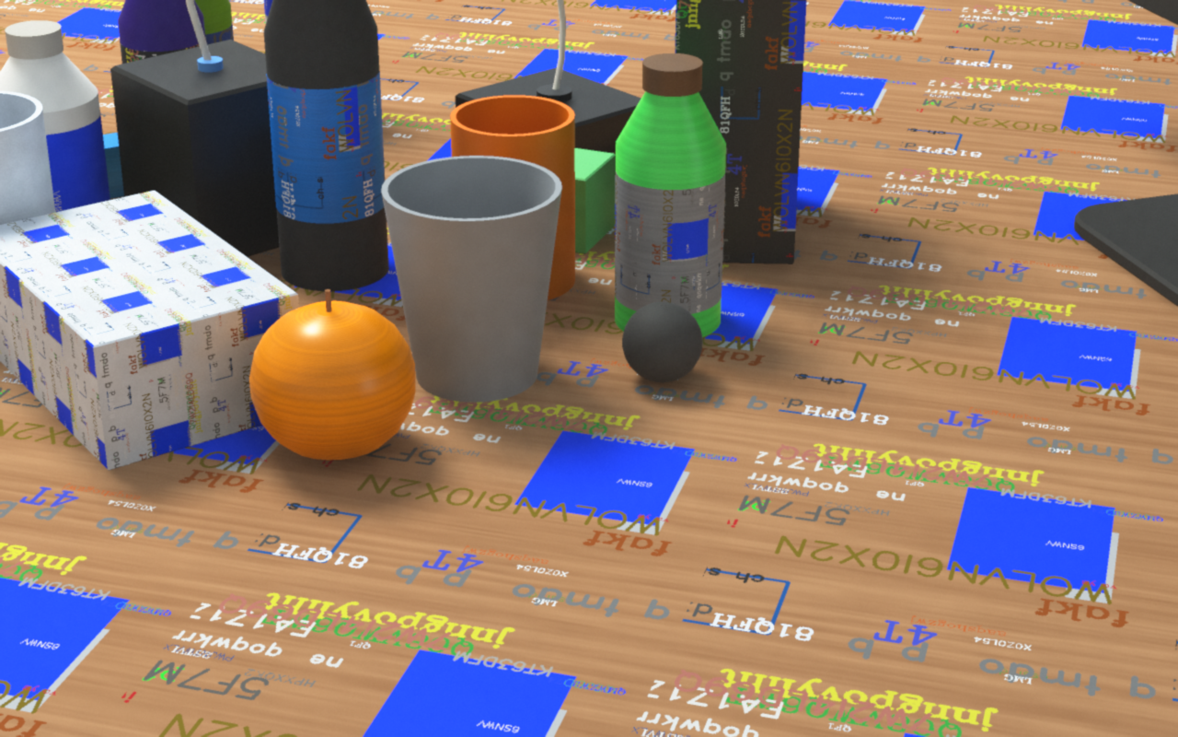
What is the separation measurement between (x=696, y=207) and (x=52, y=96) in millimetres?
365

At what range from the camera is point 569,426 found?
37.83 inches

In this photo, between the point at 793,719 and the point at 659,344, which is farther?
the point at 659,344

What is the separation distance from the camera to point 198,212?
111.1 cm

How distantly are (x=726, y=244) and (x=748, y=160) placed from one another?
51 millimetres

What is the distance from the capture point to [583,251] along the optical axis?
114.8cm

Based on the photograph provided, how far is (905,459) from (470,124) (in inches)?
12.54

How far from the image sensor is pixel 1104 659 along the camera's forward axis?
78.7 cm

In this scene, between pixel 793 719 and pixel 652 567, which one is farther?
pixel 652 567

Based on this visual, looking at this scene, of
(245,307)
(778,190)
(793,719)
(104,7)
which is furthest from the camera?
(104,7)

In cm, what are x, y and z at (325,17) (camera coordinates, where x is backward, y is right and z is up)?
(-104.1, -13.6, 18.0)

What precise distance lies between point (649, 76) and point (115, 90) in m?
0.331

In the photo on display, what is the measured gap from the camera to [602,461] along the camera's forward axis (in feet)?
3.054

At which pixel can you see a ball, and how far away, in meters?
[662, 342], 0.979 meters

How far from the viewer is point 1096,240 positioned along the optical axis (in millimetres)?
1151

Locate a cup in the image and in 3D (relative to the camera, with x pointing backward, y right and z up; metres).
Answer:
(473, 270), at (-0.943, -0.054, 0.046)

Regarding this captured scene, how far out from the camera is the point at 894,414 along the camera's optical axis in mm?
973

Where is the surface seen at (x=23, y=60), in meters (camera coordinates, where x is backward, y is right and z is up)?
(-1.106, -0.310, 0.169)

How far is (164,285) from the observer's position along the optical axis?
0.954 m
